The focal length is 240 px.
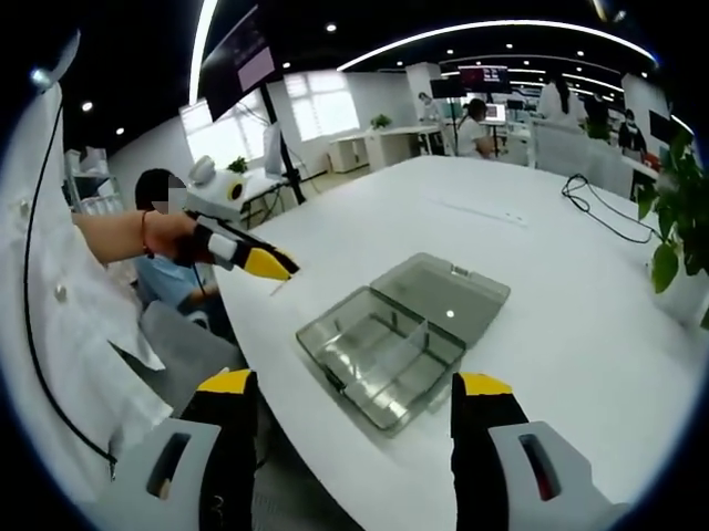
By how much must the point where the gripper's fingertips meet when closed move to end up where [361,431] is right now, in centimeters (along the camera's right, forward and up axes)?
(0.2, 6.9, -10.0)

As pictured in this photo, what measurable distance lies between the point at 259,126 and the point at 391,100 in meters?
3.48

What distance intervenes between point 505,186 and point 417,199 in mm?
316

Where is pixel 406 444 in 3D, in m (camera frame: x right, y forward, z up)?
(0.048, 0.174, -0.164)

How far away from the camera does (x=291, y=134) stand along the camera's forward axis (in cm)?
428.9

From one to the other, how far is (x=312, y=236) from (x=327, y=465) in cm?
51.3

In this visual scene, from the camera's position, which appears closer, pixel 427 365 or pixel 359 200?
pixel 427 365

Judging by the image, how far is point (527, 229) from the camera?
0.40 m

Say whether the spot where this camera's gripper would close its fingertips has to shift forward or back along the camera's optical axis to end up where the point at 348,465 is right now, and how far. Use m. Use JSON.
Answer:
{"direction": "forward", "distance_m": 0.041}

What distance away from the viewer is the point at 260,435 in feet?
0.63

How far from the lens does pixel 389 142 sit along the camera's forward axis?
11.760ft

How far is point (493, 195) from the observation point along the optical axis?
0.57 m

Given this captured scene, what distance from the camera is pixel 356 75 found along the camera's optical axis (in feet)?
14.06

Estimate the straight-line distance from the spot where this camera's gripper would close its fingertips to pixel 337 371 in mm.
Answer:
151

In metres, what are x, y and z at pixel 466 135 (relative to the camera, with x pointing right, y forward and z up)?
(0.992, 1.664, 1.208)

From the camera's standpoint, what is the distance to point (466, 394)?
109 millimetres

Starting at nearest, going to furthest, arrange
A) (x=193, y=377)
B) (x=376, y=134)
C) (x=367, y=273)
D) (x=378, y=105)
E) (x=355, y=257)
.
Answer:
1. (x=193, y=377)
2. (x=367, y=273)
3. (x=355, y=257)
4. (x=376, y=134)
5. (x=378, y=105)

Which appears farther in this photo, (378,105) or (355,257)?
(378,105)

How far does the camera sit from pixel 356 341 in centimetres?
29.4

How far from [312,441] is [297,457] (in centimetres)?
2.8

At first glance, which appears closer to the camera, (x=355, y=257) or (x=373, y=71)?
(x=355, y=257)

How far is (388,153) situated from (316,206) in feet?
11.32

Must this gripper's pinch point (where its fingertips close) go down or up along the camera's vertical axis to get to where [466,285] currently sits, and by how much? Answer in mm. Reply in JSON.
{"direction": "up", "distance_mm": 41}

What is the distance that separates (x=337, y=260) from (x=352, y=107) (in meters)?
5.70

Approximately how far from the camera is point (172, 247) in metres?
0.23

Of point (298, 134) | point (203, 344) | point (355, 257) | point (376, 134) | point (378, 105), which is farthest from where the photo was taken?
point (378, 105)

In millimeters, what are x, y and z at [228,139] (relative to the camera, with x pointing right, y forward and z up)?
(-2542, 3668, 2633)
